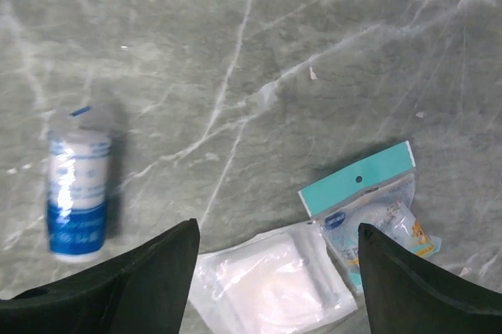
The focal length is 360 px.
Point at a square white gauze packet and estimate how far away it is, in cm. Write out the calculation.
Pixel: (269, 292)
Opposite edges: (202, 316), (330, 261)
Apparent size = sqrt((330 - 202)**2 + (316 - 261)**2) = 139 px
Physical size ~ 10.8 cm
Distance = focal length * physical size / apparent size = 360 * 10.8 / 139 = 28.0 cm
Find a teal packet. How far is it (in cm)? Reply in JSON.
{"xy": [364, 195], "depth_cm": 24.4}
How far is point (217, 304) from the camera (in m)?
0.27
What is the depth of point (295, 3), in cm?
21.1
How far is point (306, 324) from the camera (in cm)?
27.1
